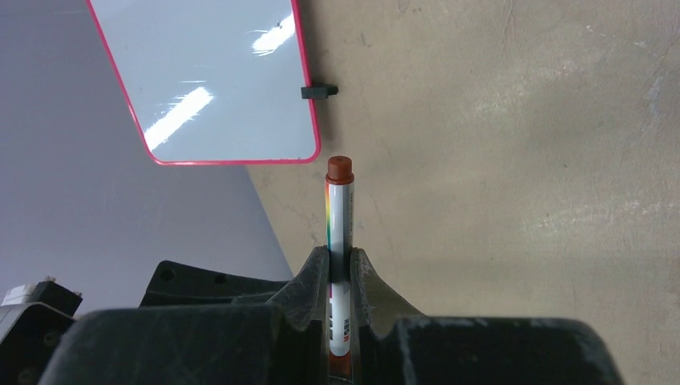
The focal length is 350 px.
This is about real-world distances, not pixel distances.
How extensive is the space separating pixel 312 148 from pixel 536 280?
277 millimetres

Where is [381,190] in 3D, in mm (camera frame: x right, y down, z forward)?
(41, -8, 409)

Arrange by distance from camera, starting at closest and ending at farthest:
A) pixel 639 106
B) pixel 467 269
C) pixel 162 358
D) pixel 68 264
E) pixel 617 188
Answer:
1. pixel 162 358
2. pixel 639 106
3. pixel 617 188
4. pixel 467 269
5. pixel 68 264

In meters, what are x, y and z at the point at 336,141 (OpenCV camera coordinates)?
(-0.013, -0.071, 0.444)

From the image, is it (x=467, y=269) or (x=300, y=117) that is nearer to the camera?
(x=467, y=269)

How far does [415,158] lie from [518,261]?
0.132 meters

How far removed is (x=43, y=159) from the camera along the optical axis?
62.1 cm

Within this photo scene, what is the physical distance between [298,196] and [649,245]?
466 mm

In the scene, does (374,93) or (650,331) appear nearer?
(650,331)

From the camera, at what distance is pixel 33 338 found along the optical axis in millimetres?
170

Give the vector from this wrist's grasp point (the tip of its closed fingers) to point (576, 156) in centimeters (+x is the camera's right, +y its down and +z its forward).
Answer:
(15.5, -5.3, 8.1)

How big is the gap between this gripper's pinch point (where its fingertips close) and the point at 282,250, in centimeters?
64.0

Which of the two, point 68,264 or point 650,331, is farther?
point 68,264

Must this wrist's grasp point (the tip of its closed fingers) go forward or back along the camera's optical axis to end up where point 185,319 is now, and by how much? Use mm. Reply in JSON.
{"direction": "back", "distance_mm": 114}

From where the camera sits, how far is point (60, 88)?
25.51 inches

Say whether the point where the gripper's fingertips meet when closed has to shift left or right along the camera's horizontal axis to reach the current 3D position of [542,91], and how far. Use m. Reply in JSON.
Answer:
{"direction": "right", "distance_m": 0.133}

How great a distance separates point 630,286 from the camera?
23.3cm

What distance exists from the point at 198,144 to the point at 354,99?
0.770 ft

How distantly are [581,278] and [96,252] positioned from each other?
2.466ft

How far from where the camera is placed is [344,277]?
0.105m

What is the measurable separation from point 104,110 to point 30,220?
0.240m

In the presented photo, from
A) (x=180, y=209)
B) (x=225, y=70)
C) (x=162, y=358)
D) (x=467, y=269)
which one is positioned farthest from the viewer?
(x=180, y=209)

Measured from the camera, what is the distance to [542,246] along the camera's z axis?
0.274 m

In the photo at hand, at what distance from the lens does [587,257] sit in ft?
0.817

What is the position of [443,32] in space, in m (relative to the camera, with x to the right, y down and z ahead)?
(0.076, -0.129, 0.270)

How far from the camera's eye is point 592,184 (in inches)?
8.99

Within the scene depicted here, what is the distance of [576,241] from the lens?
0.250 metres
